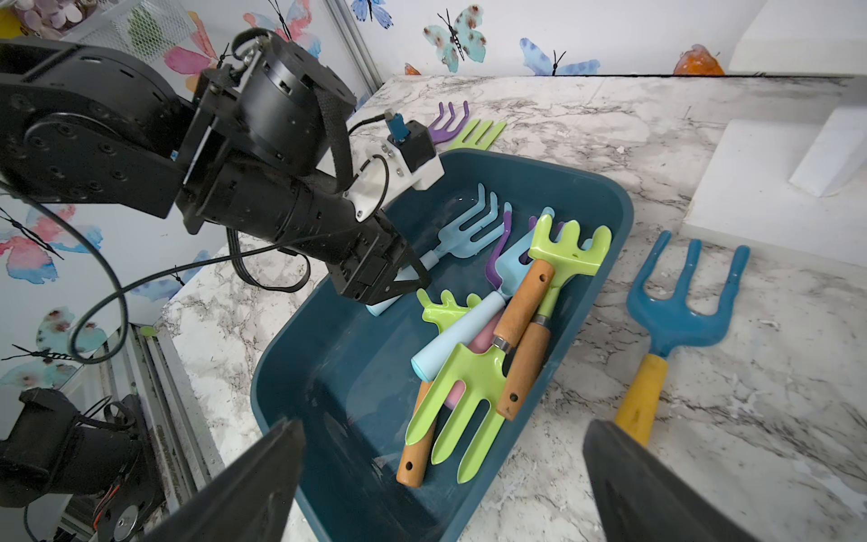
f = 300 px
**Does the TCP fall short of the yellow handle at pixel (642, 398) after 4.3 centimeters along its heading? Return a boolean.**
True

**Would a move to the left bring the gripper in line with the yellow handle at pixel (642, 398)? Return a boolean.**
False

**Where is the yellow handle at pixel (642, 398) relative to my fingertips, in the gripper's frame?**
15.2 centimeters to the right, then 9.2 centimeters down, then 10.0 centimeters forward

